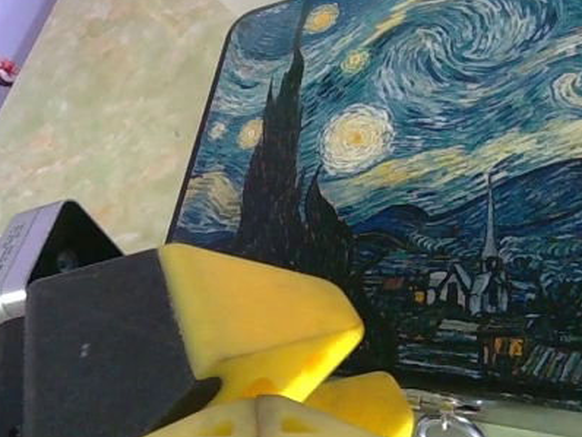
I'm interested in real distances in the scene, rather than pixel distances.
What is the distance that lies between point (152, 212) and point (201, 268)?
30.4 centimetres

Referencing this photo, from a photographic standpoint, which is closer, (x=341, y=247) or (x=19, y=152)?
(x=341, y=247)

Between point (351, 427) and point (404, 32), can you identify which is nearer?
point (351, 427)

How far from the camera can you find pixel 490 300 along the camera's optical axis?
172 mm

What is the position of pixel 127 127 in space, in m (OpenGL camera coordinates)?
(-0.135, 0.075, -0.461)

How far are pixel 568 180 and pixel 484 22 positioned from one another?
7.3 centimetres

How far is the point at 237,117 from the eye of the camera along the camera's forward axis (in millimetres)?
264

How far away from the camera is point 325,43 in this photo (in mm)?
254

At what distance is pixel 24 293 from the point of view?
0.157 m

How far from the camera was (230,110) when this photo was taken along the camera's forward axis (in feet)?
0.882

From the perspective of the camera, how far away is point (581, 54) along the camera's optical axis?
0.189 m

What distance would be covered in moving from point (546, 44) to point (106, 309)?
0.556 ft

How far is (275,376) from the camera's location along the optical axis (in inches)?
3.95

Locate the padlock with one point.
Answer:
(451, 423)

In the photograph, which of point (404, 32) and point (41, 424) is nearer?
point (41, 424)

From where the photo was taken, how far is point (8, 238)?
17.9cm

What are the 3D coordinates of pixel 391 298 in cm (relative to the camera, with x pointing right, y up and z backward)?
(3.2, -2.6, -18.9)

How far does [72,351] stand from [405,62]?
0.566ft
